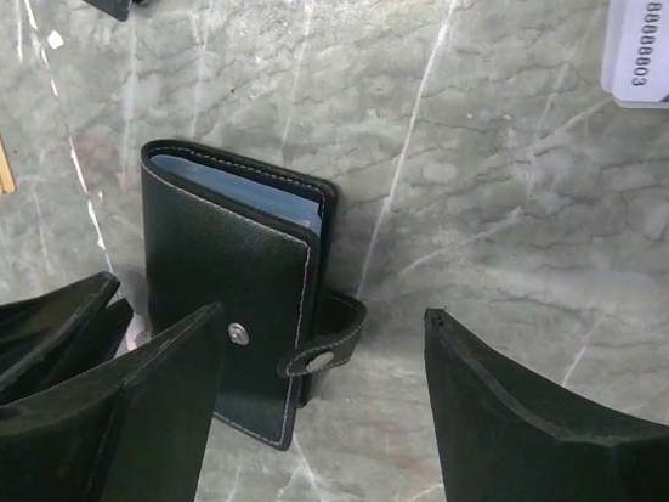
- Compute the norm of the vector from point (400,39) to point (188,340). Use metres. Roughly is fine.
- 0.10 m.
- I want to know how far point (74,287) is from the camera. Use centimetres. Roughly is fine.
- 22 cm.
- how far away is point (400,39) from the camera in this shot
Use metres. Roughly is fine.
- 0.15 m.
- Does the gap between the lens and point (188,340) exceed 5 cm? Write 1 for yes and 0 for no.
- 1
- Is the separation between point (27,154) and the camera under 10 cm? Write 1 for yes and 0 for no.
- 0
